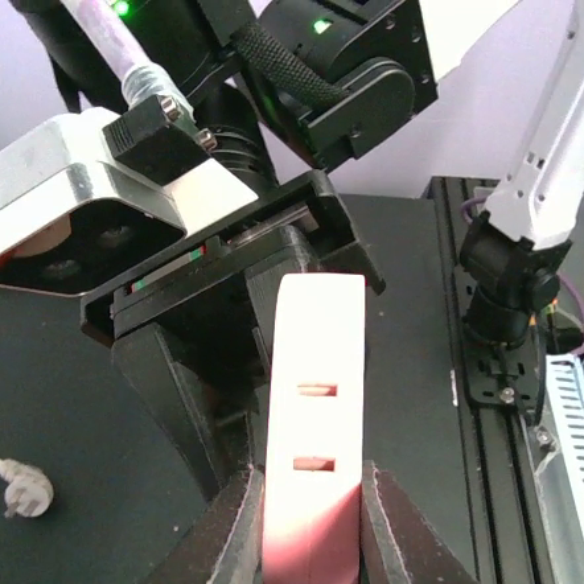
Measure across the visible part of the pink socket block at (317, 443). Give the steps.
Physical size ≈ 1.6 cm
Opposite edges: (269, 442), (361, 445)
Size in pixels = √((361 - 269)² + (445 - 442)²) = 92 px
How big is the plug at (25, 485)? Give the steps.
Physical size ≈ 4.3 cm
Opposite edges: (22, 464), (31, 517)
Size in pixels = √((31 - 22)² + (517 - 464)²) = 54 px
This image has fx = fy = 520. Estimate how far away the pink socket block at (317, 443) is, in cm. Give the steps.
Distance = focal length × physical size / size in pixels = 520 × 1.6 / 92 = 9.0 cm
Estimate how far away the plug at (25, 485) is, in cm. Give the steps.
Distance = focal length × physical size / size in pixels = 520 × 4.3 / 54 = 41.4 cm
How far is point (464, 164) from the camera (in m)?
0.77
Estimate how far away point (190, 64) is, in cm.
18.7
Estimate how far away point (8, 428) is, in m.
0.48
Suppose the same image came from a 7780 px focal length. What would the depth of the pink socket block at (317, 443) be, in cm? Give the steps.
Distance = focal length × physical size / size in pixels = 7780 × 1.6 / 92 = 135.3 cm
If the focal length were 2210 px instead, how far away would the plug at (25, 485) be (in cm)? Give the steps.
Distance = focal length × physical size / size in pixels = 2210 × 4.3 / 54 = 176.0 cm
